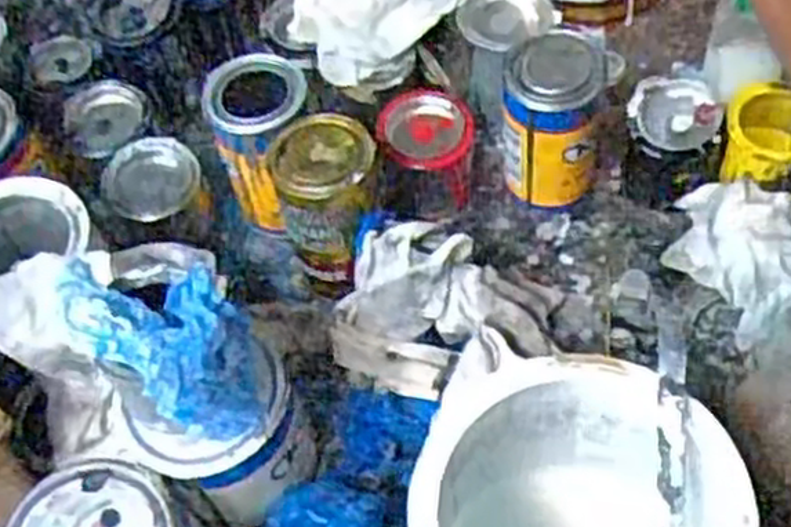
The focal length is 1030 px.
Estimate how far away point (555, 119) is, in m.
0.746
